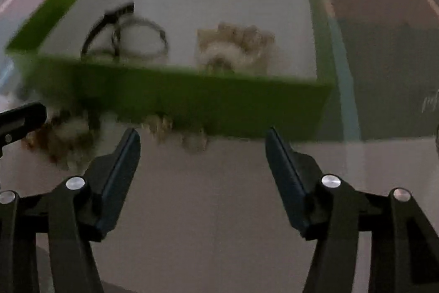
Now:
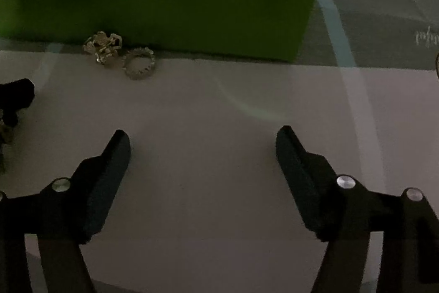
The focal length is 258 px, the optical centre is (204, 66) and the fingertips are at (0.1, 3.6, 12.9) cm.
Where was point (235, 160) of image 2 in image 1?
[255, 217]
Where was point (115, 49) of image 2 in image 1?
[167, 128]
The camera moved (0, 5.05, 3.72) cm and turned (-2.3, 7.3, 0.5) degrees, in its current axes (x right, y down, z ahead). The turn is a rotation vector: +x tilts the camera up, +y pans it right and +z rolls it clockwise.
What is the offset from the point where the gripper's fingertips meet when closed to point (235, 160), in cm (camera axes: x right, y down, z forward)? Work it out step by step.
In image 1: (255, 217)
Lens distortion: too large to triangulate
Depth by eye ≈ 11.5 cm
Right of the camera ≈ 1.5 cm
Down from the camera ≈ 4.4 cm
From the fingertips = (right, down, depth) - fingertips = (1.5, 4.4, 11.5) - (0.1, 3.6, 12.9) = (1.4, 0.8, -1.4) cm
Between the fingers? yes
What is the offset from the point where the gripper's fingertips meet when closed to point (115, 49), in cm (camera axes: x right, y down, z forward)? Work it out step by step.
In image 1: (167, 128)
Lens distortion: small
Corrected for the turn = (167, 128) rotated by (2.3, -7.3, -0.5) degrees = (134, 119)
Shift in y = 119 - 49 = 70 px
Pixels from centre = 119 - 66 = 53 px
Depth = (focal length * move down - pixels from centre * move ahead) / shift = (258 * 5.05 - 53 * 3.72) / 70 = (1302.9 - 197.16) / 70 = 1105.74 / 70 = 15.8 cm
Right of the camera ≈ -5.7 cm
Down from the camera ≈ -1.1 cm
From the fingertips = (right, down, depth) - fingertips = (-5.7, -1.1, 15.8) - (0.1, 3.6, 12.9) = (-5.8, -4.7, 2.9) cm
Between the fingers? no
